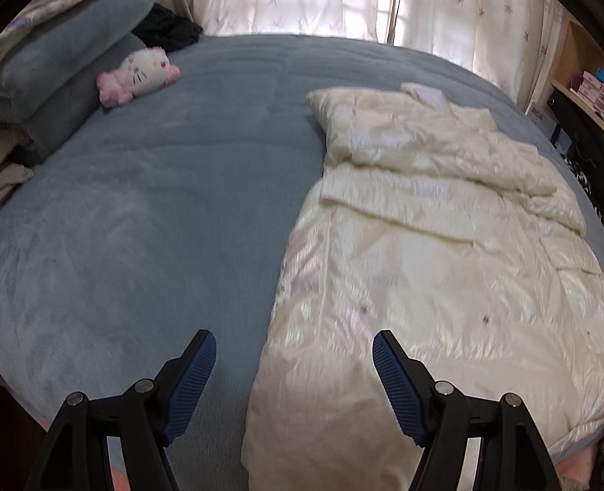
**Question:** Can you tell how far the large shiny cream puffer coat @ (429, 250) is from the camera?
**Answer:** 8.8 inches

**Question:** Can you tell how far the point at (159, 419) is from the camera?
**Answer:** 2.2 inches

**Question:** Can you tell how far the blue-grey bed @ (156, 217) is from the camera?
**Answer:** 10.4 inches

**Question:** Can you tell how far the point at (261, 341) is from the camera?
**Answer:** 7.4 inches

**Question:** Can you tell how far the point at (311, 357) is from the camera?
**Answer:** 6.3 inches

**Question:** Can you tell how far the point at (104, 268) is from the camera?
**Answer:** 9.0 inches

